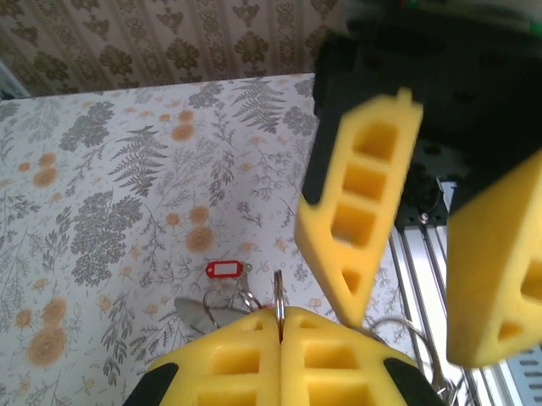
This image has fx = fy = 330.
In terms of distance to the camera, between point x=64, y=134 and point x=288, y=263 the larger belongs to point x=64, y=134.
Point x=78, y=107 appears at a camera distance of 63.8 cm.
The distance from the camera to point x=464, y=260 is 10.5 cm.
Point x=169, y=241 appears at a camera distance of 46.1 cm.
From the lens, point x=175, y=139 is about 57.0 cm away.
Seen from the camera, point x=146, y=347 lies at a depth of 38.7 cm.
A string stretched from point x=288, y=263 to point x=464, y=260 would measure 33.3 cm.
